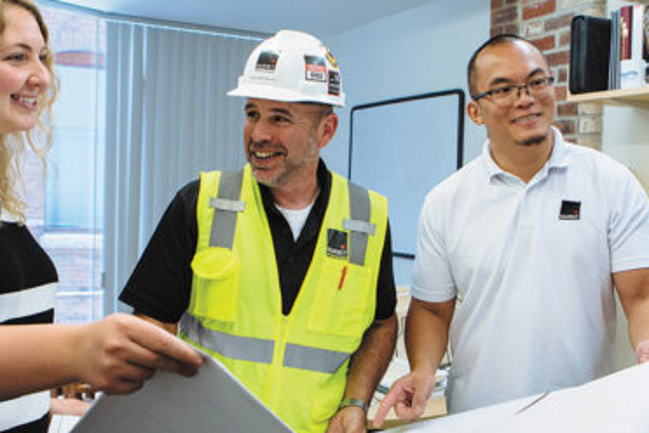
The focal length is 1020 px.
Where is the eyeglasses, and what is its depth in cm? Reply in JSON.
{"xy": [517, 89], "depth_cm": 194.9}
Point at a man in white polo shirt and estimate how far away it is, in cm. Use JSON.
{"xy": [529, 255], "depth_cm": 188.4}
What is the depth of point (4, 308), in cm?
126.1
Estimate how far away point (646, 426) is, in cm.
138.5
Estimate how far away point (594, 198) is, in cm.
191.4
